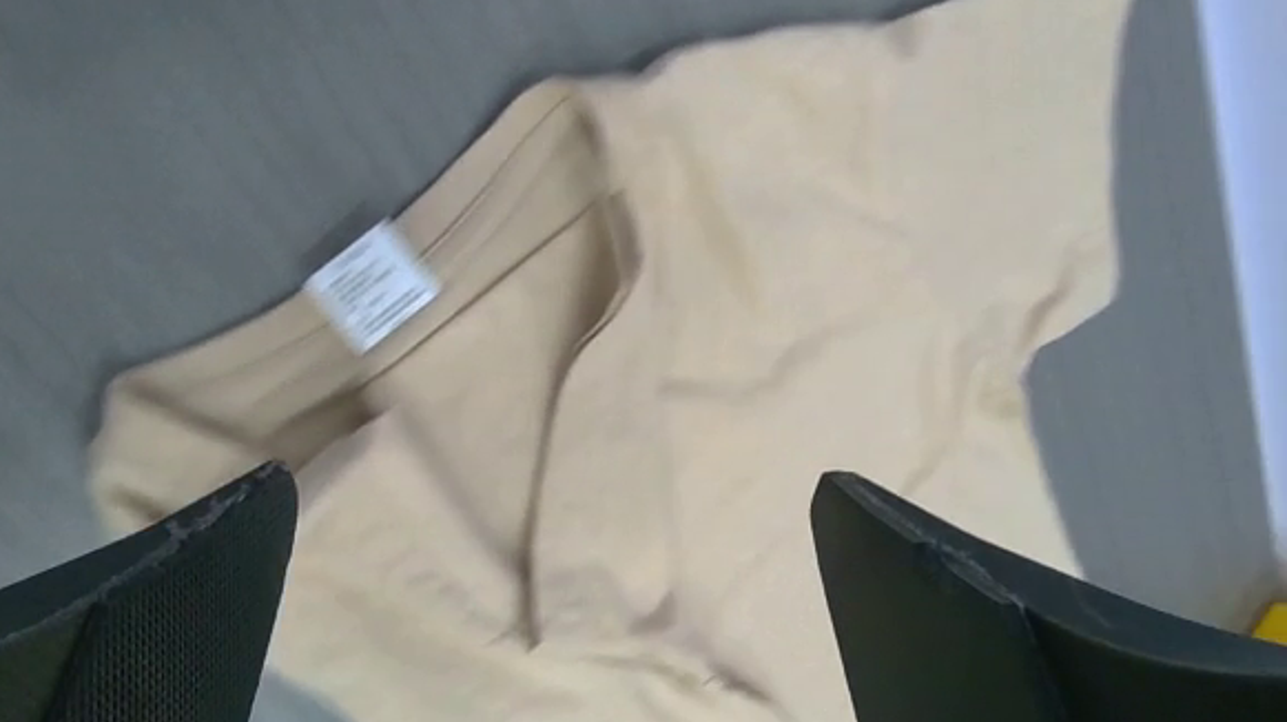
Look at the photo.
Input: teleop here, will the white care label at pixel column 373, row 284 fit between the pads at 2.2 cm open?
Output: No.
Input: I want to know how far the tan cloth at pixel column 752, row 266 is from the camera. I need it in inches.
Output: Approx. 13.7 in.
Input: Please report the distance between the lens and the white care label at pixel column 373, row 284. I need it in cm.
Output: Approx. 27.4 cm.
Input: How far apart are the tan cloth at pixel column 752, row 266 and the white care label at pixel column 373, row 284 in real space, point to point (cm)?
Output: Approx. 15.3 cm.
